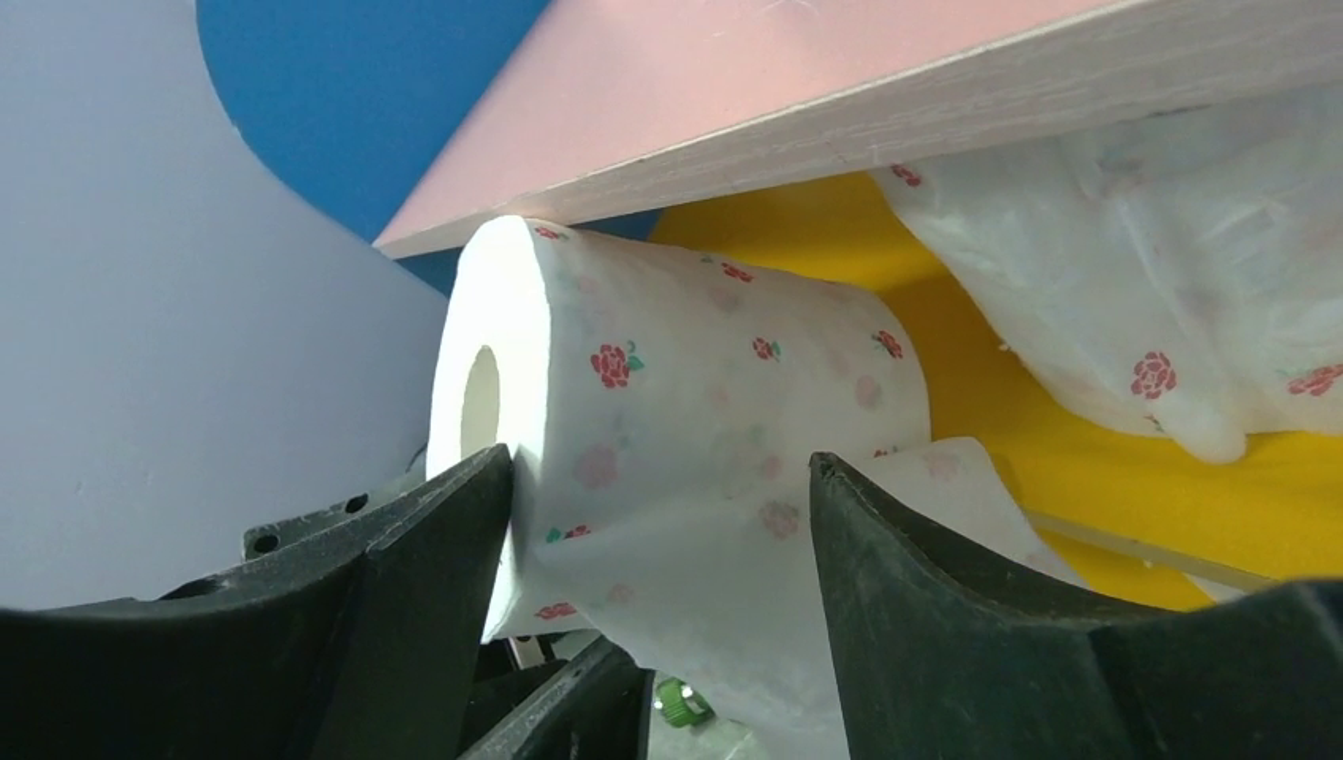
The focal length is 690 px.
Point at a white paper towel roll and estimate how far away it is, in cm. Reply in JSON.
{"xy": [664, 368], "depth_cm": 14.9}
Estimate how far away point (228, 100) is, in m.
0.33
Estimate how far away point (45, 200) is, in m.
0.60
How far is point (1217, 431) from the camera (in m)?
0.14
